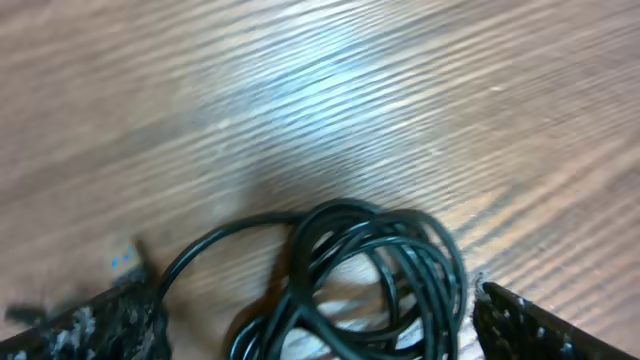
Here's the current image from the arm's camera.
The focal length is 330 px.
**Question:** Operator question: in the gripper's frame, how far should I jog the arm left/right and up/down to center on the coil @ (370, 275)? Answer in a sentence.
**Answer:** It's 0.024 m to the right and 0.036 m down.

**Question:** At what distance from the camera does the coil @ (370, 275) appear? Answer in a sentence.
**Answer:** It's about 0.153 m away.

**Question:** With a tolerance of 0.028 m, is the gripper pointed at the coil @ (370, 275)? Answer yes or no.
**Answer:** No.

